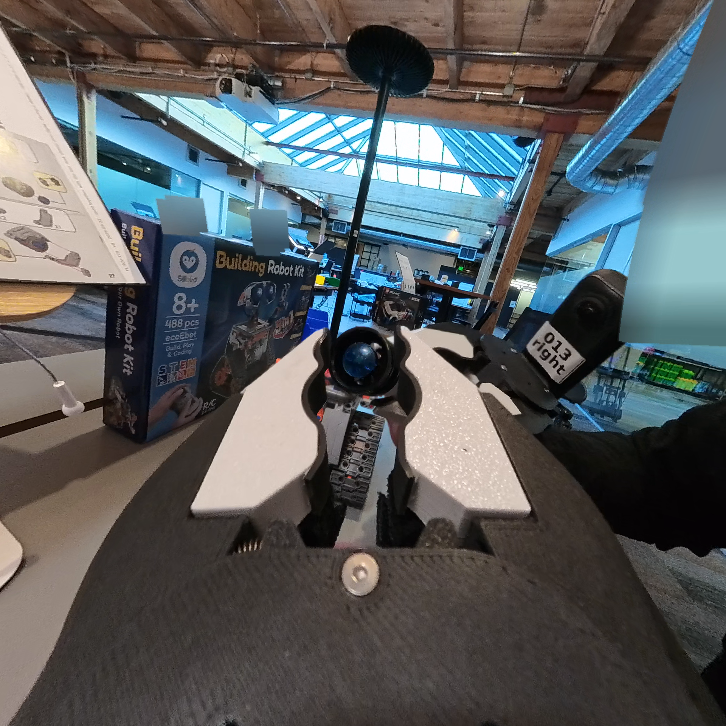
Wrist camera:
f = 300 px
What's the depth to the black pole @ (361,204)? Tell me briefly.
Estimated at 154.9 cm.
Say which is more distant from the camera: the dark tracked brick model @ (355,452) or the blue dome @ (359,363). Tell me briefly.
Farther: the dark tracked brick model
Straight-line distance, pixel (558,124) to the blue robot kit box @ (204,334)? Tell me briefly.
That's roughly 457.9 cm.
